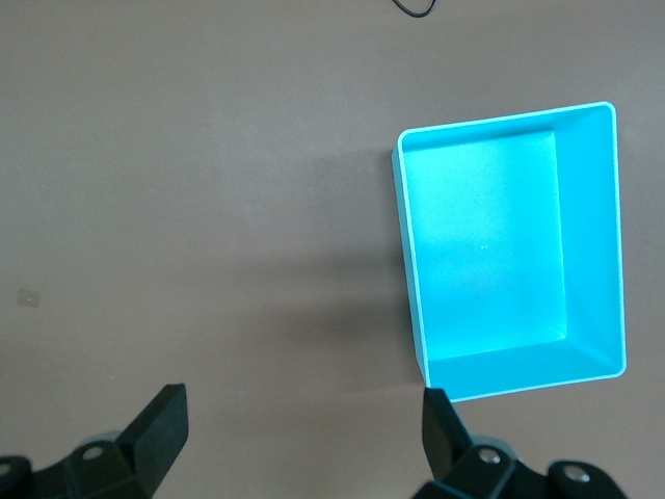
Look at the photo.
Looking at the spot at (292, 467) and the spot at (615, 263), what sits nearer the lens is the spot at (615, 263).
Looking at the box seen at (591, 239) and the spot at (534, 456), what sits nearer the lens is the box seen at (591, 239).
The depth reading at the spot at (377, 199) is 54 cm.
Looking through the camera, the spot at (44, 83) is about 51 cm away.
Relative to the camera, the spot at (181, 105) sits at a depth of 52 cm.
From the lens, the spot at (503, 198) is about 55 cm away.
